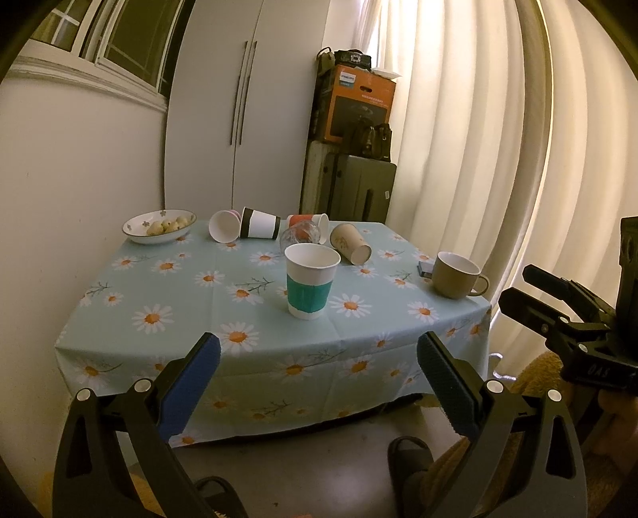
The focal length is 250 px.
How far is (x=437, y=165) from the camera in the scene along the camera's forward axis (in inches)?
42.63

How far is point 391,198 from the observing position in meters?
1.432

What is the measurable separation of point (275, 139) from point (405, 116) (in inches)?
34.25

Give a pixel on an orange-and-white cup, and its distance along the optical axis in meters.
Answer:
[308, 222], 0.541 meters

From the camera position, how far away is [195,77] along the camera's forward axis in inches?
43.40

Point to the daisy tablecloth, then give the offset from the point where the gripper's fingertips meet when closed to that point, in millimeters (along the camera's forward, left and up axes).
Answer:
(191, 294), offset (221, 205, -8)

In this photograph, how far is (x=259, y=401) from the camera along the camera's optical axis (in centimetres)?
32.0

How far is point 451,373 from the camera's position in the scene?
0.076m

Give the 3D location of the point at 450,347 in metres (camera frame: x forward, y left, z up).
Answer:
(0.435, -0.266, -0.165)

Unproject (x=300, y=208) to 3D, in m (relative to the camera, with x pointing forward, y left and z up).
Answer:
(1.821, 0.150, 0.444)

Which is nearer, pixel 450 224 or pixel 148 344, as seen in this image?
pixel 148 344

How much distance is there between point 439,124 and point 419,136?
179mm

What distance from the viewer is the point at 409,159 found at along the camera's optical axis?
1.265 metres

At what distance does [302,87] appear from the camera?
1375 millimetres

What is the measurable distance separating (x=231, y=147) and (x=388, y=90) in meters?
1.122

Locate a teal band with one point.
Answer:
(312, 290)

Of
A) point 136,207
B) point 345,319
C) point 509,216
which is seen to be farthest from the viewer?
point 136,207

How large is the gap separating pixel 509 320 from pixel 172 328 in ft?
3.639

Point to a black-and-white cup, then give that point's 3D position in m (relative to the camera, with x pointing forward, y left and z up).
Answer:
(260,228), at (0.549, 0.138, 0.087)

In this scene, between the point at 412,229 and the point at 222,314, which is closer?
the point at 222,314

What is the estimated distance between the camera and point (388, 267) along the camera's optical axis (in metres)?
0.538

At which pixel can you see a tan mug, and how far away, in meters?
(455, 275), 0.412 meters

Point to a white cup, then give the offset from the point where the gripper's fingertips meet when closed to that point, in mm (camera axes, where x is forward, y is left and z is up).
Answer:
[223,225], offset (392, 218, 129)
